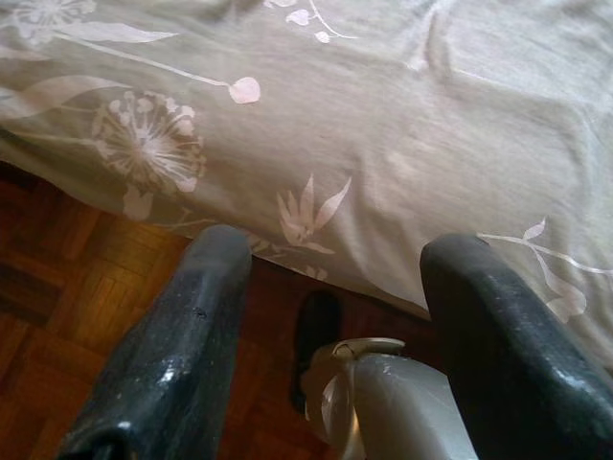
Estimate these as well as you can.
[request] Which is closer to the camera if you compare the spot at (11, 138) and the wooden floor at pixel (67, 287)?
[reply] spot at (11, 138)
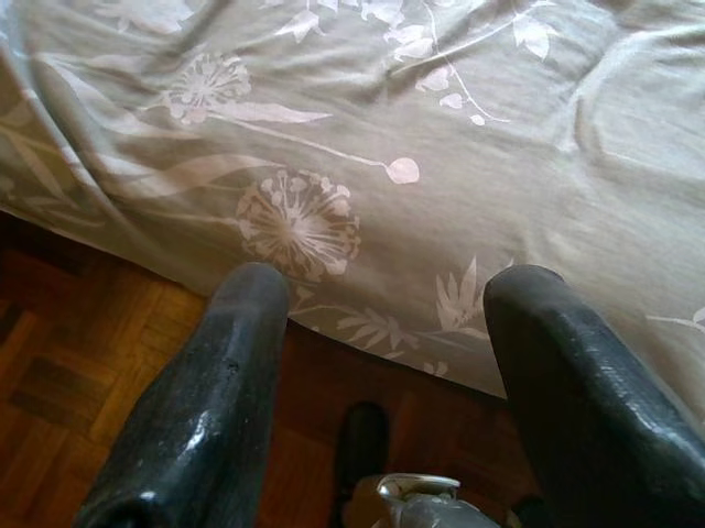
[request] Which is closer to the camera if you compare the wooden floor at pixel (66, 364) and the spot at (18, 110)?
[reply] spot at (18, 110)
